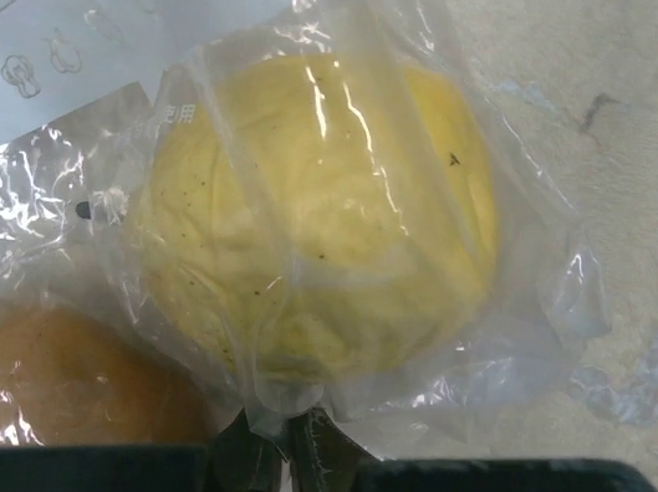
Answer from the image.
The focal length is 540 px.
For the yellow fruit near <316, 245>, the width is 3 inches.
The camera depth at the yellow fruit near <316, 245> is 4 inches.
